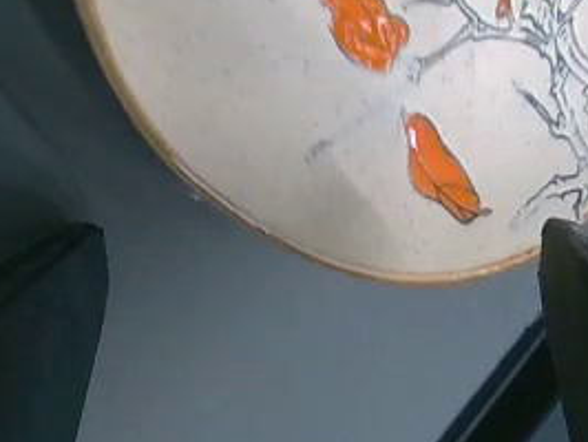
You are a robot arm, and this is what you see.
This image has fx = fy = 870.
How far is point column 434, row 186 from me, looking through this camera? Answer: about 17.9 cm
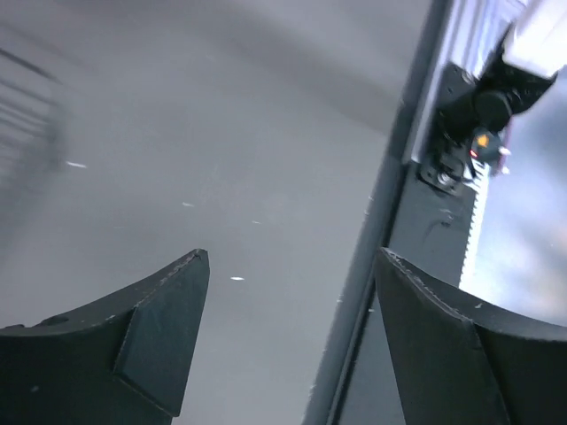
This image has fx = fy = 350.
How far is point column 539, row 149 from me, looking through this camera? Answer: about 56.1 cm
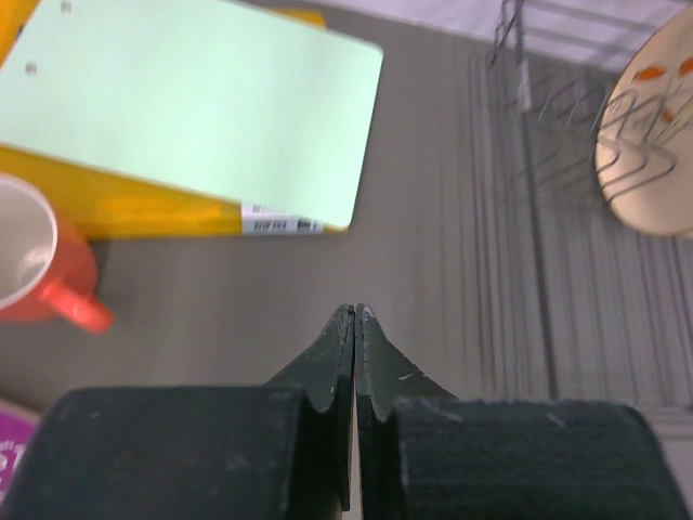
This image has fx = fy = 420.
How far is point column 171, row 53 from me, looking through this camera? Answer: about 39.1 cm
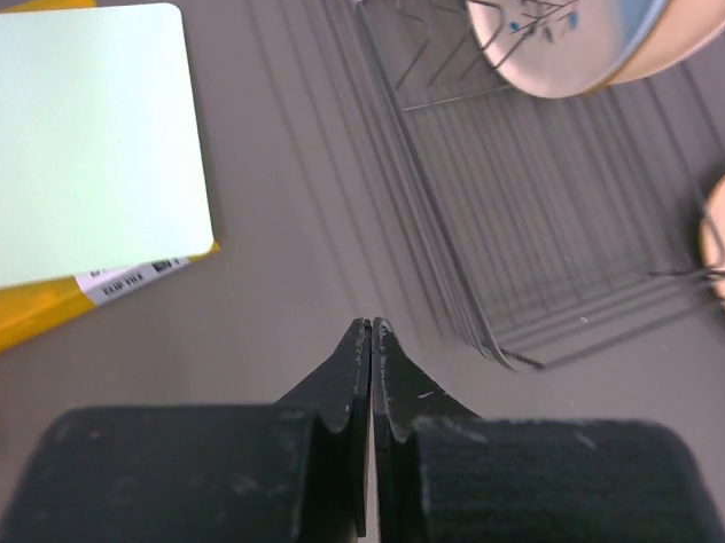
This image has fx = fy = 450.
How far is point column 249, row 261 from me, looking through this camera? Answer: about 34.2 cm
